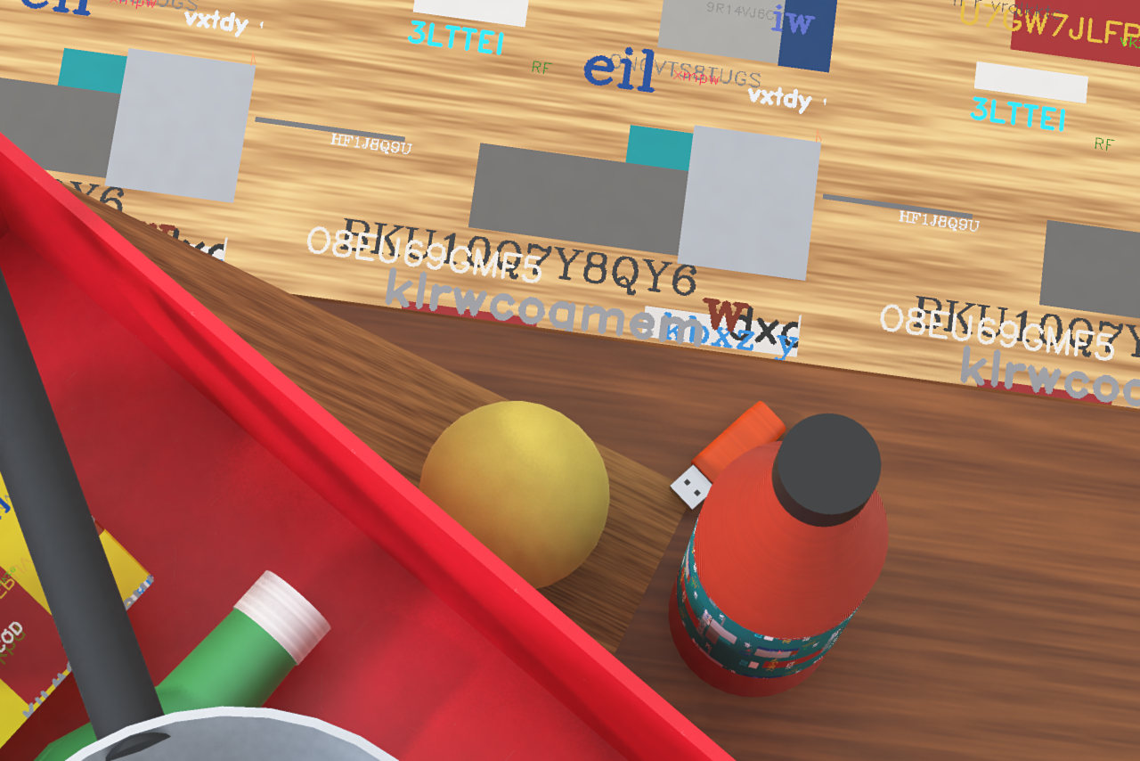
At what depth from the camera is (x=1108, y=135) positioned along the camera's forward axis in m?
1.863

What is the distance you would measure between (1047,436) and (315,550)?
269 millimetres

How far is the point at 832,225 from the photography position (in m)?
1.842

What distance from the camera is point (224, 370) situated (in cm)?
108.7

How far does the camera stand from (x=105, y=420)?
1.157m

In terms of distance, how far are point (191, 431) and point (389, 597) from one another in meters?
0.094

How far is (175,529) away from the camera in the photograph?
1.148 m

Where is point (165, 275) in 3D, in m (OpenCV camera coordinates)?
(-0.132, -0.034, 1.051)

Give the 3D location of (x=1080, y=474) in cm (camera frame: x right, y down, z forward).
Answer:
(18.6, 3.4, 117.1)

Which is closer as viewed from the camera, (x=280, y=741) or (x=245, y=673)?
(x=280, y=741)

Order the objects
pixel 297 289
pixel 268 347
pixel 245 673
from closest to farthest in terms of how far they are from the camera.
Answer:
pixel 245 673 → pixel 268 347 → pixel 297 289

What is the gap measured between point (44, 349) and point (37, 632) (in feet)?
0.436

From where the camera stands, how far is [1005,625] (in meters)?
1.155

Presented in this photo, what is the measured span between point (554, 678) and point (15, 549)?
189mm

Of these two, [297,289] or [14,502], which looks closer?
[14,502]

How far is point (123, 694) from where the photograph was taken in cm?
98.4

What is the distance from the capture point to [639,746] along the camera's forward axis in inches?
43.03
